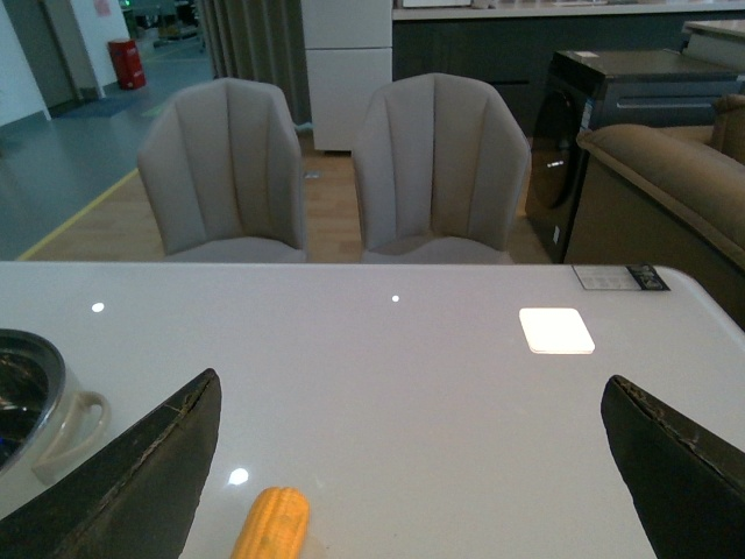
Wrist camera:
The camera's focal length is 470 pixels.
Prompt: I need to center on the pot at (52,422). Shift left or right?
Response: left

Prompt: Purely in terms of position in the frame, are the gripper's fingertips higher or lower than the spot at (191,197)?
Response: lower

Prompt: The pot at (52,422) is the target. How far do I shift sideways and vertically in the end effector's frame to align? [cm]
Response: left by 26 cm; down by 21 cm

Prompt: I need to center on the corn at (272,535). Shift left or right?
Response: left

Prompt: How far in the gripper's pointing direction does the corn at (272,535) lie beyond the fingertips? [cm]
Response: approximately 14 cm

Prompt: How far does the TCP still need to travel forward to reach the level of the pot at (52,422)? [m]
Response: approximately 0.18 m

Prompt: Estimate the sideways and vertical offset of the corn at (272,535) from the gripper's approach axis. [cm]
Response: left by 9 cm; down by 28 cm

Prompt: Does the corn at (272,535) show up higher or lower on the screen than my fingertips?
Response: lower

